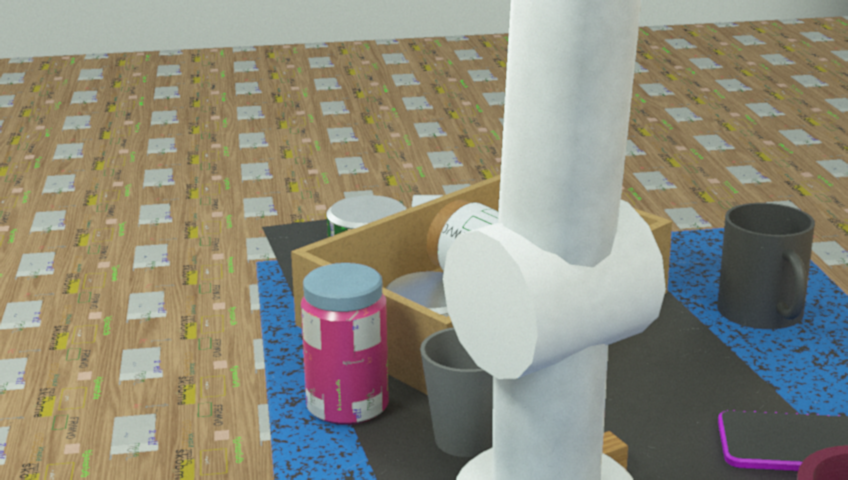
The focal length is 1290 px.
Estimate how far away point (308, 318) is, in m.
1.01
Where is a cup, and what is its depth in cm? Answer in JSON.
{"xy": [457, 396], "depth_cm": 96.7}
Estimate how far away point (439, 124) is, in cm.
464.2
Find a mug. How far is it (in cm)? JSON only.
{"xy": [765, 265], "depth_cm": 115.9}
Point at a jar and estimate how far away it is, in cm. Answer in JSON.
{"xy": [345, 343], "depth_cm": 100.4}
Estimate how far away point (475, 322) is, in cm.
82.7
